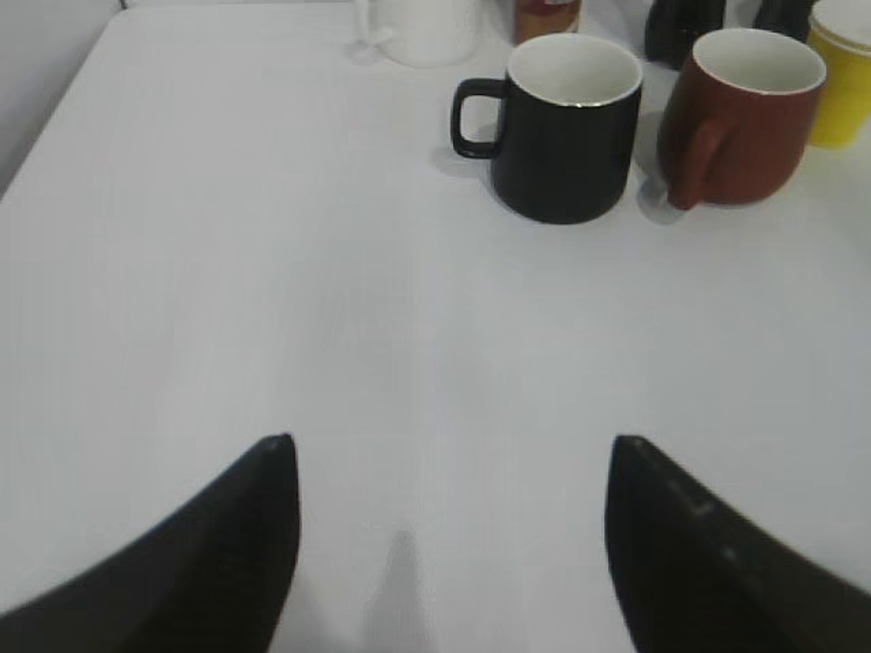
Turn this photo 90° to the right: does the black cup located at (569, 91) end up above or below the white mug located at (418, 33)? below
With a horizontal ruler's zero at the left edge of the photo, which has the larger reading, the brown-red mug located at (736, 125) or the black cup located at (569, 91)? the brown-red mug
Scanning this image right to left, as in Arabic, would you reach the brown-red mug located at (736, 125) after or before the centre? before
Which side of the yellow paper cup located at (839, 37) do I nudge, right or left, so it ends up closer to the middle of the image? right
